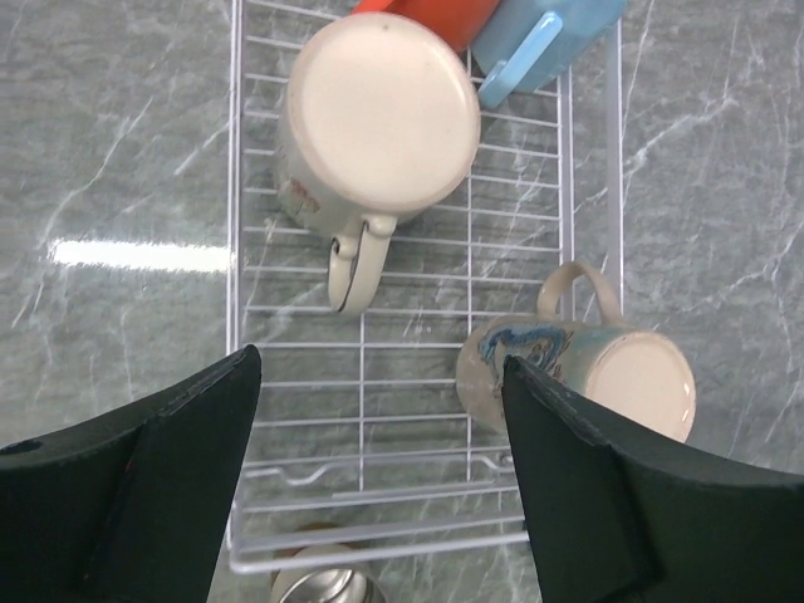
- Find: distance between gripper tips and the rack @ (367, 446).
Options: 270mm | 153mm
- 270mm
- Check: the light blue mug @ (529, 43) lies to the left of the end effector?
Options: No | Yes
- No
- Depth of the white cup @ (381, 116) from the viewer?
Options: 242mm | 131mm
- 242mm
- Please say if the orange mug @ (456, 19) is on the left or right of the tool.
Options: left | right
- right
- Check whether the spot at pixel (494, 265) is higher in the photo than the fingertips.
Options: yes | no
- yes
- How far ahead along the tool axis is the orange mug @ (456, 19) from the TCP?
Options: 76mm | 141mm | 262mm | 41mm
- 262mm
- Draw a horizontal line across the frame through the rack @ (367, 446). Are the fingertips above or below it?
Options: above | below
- above
